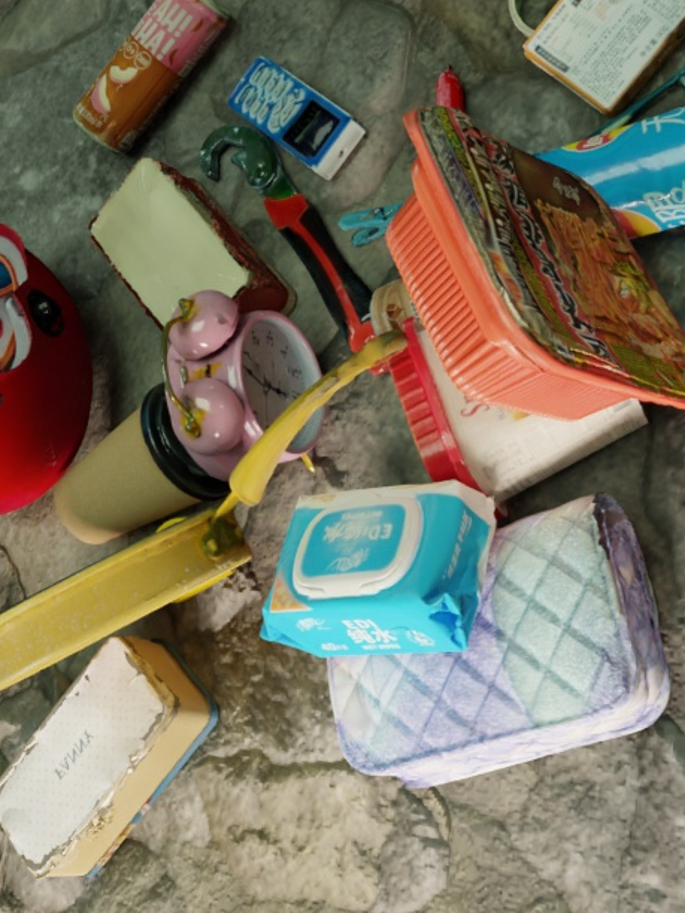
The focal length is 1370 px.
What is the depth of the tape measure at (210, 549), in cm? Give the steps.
Opposite edges: (238, 522), (169, 604)
Actual size ≈ 7.7 cm
Size in the image = √((238 - 169)² + (604 - 522)²) = 107 px
Distance from the camera = focal length · actual size / size in the image = 1370 · 7.7 / 107 = 98.6 cm
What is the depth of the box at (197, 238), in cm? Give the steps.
Opposite edges: (148, 157), (280, 311)
Actual size ≈ 15.3 cm
Size in the image = √((280 - 148)² + (311 - 157)²) = 203 px
Distance from the camera = focal length · actual size / size in the image = 1370 · 15.3 / 203 = 103.3 cm
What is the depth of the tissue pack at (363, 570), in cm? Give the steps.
Opposite edges: (275, 569), (484, 569)
Actual size ≈ 12.1 cm
Size in the image = 484 - 275 = 209 px
Distance from the camera = focal length · actual size / size in the image = 1370 · 12.1 / 209 = 79.3 cm
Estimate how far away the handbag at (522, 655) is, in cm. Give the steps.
Opposite edges: (329, 692), (656, 603)
Actual size ≈ 20.0 cm
Size in the image = √((656 - 329)² + (692 - 603)²) = 339 px
Distance from the camera = focal length · actual size / size in the image = 1370 · 20.0 / 339 = 80.8 cm
